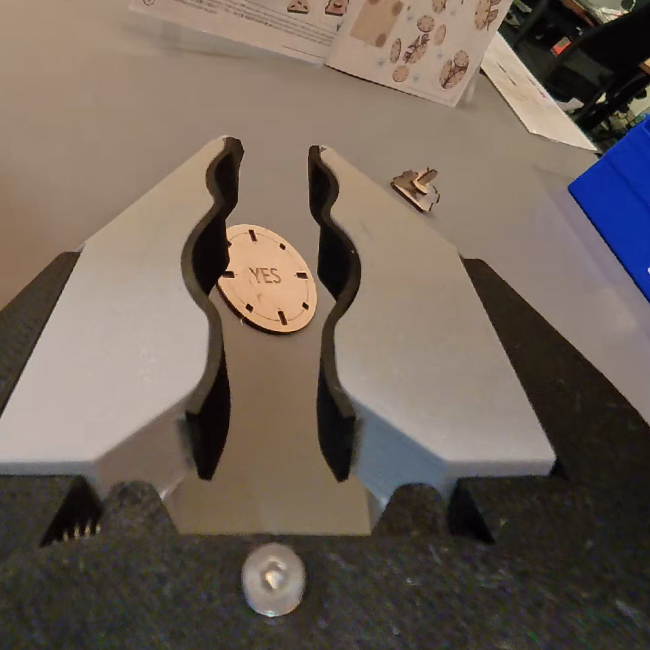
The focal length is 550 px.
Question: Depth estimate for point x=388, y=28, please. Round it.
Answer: It's roughly 39 cm from the lens.

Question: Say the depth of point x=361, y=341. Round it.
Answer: That's 8 cm.

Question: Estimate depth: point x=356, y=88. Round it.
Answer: Roughly 40 cm from the viewpoint.

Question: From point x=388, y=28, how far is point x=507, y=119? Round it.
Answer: The distance is about 27 cm.

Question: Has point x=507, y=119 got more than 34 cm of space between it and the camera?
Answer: yes

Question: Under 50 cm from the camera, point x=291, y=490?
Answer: yes

